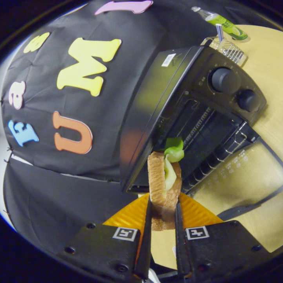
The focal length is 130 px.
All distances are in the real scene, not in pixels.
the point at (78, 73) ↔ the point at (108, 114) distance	13 inches.
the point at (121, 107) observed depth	25 inches.
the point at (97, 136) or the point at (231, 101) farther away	The point at (97, 136).
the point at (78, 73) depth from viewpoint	21 inches.
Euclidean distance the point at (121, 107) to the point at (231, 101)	22 inches.
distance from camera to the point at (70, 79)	22 inches.
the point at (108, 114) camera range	26 inches.
